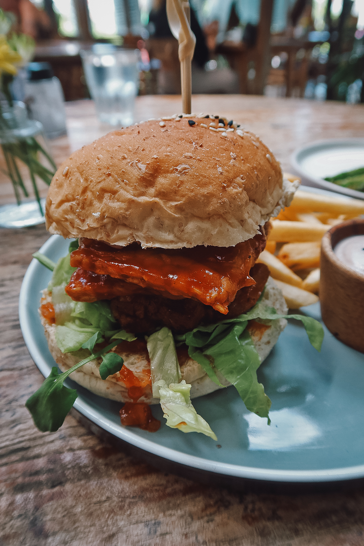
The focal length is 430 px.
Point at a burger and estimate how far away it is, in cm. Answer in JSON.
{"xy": [166, 265], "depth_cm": 18.8}
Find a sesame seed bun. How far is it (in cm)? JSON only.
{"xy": [167, 188], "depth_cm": 17.8}
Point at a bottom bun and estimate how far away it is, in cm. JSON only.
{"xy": [143, 360], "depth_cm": 19.5}
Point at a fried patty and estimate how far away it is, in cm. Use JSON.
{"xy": [183, 308], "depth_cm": 19.9}
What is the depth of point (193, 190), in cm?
17.8
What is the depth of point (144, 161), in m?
0.18
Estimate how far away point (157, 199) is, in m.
0.18
